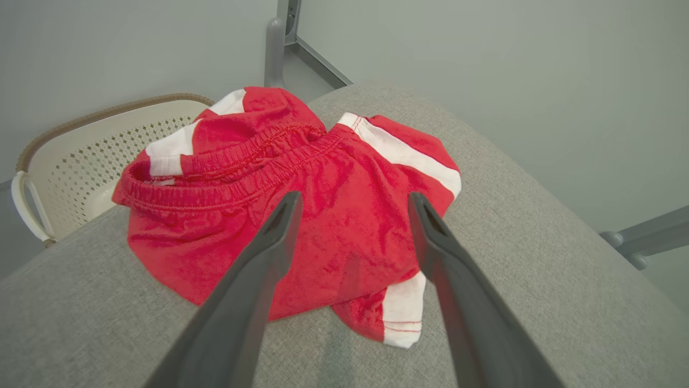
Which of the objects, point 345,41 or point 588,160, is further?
point 345,41

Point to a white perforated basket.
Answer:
[81,161]

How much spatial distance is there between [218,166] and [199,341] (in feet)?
0.48

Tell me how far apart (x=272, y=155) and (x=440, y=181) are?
13.5 cm

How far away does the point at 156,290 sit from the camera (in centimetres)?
15.1

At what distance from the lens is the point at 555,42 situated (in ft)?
1.43

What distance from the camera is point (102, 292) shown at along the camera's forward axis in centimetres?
14.5

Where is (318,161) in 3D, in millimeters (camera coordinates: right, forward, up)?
(-20, 196, 18)

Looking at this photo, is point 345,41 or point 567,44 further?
point 345,41

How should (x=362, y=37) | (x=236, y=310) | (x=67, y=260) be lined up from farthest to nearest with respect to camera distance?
(x=362, y=37), (x=67, y=260), (x=236, y=310)

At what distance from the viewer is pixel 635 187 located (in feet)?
1.52

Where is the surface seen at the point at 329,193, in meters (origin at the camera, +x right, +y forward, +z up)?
(-0.012, 0.184, -0.005)

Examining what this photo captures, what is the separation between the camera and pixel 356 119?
229mm

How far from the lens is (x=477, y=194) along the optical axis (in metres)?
0.26

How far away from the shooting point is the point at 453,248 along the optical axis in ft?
0.25

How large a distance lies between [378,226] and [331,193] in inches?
1.54

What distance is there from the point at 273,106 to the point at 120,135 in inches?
14.86

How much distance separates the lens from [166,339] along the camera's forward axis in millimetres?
139
